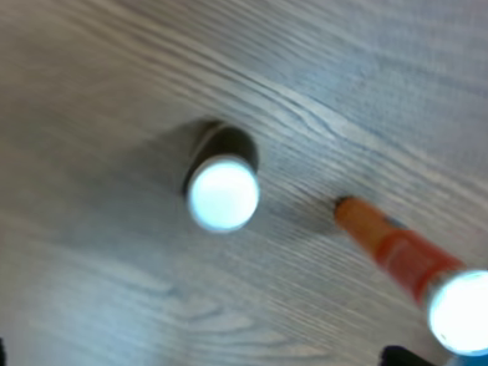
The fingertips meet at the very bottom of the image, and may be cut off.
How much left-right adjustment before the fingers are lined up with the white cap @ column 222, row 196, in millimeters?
Right 14 millimeters
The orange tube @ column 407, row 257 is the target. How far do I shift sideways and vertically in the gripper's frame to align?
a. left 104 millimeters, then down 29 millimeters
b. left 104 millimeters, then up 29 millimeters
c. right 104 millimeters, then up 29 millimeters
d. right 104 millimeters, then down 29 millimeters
d
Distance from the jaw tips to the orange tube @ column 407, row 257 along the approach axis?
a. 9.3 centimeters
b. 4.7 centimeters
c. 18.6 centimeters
a
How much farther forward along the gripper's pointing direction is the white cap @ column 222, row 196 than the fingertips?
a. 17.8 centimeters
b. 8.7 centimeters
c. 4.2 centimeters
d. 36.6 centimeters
b
